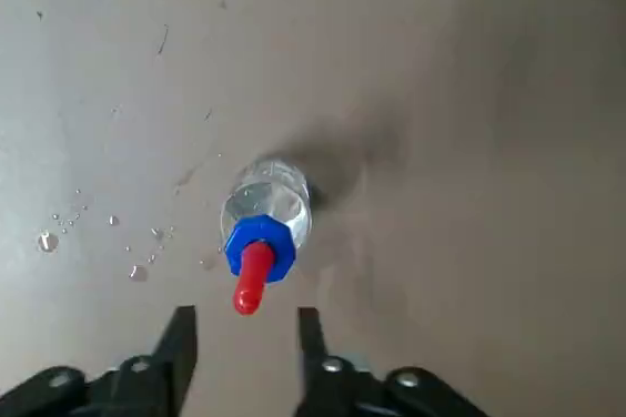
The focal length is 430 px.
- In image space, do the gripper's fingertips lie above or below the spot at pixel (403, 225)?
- Below
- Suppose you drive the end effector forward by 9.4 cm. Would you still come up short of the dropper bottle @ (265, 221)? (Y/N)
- N
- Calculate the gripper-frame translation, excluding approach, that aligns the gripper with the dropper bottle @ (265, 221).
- Right: 0.5 cm; up: 2.5 cm
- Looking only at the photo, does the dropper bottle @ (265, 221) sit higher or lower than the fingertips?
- Higher
